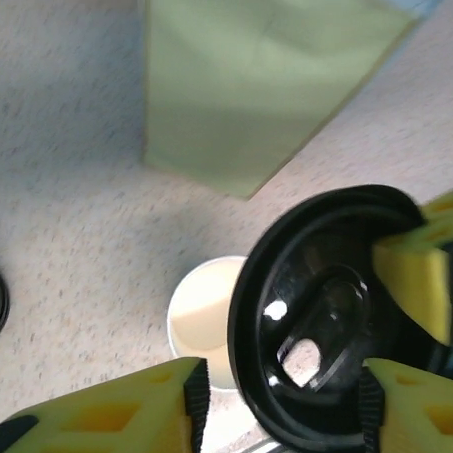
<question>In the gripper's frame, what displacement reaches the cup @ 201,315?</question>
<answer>Measured from the fingertips in the gripper frame, the cup @ 201,315 lies 7.4cm to the left, 15.4cm down and 21.4cm forward.</answer>
